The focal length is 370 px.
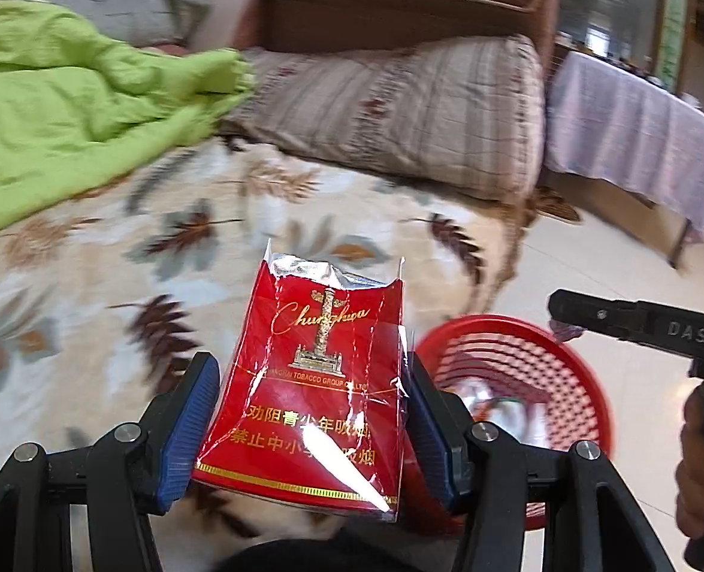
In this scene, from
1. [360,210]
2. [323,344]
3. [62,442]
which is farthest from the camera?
[360,210]

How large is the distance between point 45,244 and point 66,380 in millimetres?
253

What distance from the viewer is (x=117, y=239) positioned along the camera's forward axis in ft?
1.284

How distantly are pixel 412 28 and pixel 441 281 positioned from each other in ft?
1.913

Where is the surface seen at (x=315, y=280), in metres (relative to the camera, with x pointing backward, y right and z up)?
(-0.125, -0.012, 0.002)

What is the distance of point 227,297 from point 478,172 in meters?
0.383

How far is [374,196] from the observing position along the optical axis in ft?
1.701

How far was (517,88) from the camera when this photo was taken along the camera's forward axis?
47.7cm

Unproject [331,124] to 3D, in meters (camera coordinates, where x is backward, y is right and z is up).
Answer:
(-0.593, -0.032, 0.277)

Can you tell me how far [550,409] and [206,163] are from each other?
0.612 m

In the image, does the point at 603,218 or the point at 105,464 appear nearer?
the point at 105,464

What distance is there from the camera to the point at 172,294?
329 mm

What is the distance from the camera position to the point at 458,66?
0.540 meters

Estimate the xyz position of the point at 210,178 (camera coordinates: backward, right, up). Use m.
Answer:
(-0.527, -0.219, 0.167)

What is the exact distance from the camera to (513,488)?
0.063 m

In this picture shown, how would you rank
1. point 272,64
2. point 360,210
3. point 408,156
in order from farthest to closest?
point 272,64, point 408,156, point 360,210

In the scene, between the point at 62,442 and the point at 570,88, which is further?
the point at 570,88

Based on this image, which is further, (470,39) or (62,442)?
(470,39)

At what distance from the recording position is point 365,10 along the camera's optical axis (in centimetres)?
65.9

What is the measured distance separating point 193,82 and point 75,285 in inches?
18.38

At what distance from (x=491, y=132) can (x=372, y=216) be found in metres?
0.226

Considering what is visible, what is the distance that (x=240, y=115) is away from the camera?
644mm

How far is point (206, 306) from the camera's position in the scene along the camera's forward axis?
1.060 ft
